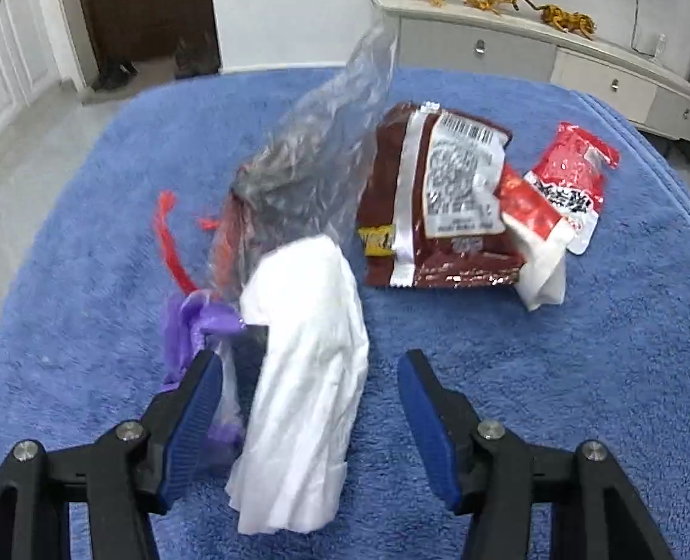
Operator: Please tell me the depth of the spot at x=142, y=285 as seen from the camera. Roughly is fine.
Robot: 18 centimeters
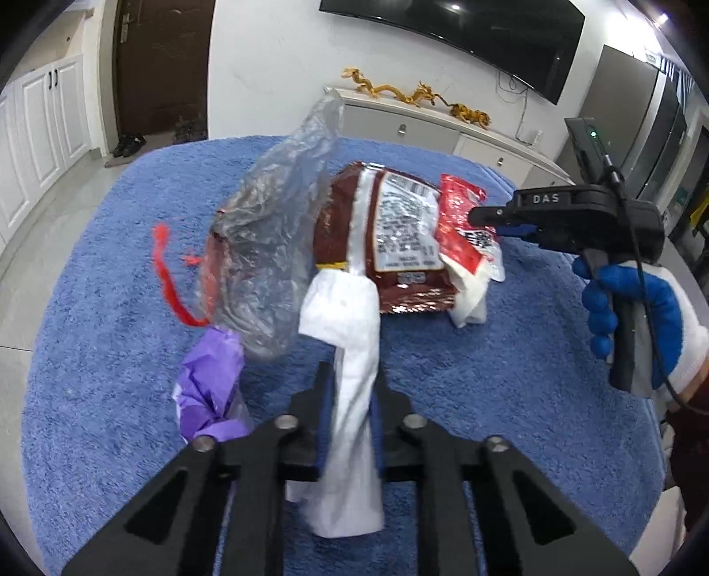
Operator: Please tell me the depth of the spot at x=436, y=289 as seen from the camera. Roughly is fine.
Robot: 15 centimeters
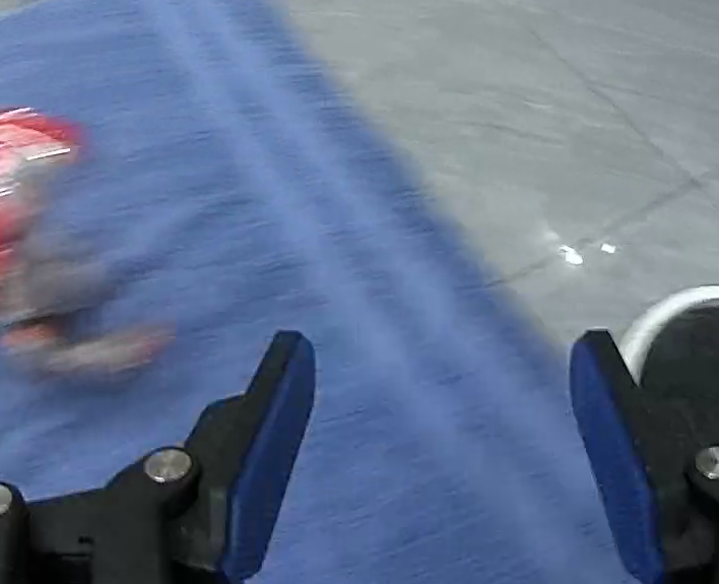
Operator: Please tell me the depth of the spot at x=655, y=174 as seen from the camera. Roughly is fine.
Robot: 94 centimeters
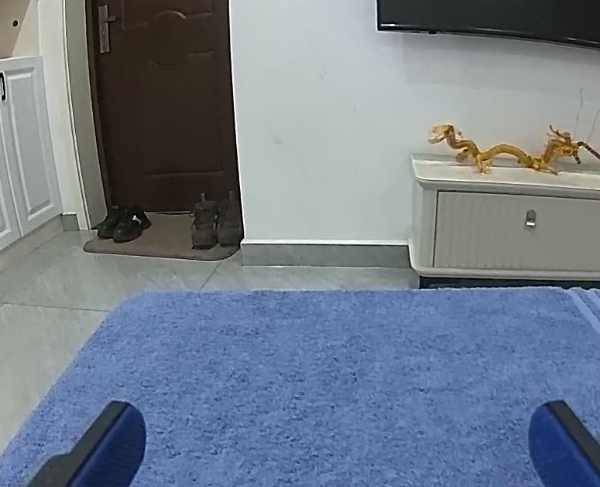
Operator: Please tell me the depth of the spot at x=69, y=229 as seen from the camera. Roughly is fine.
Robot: 234 centimeters
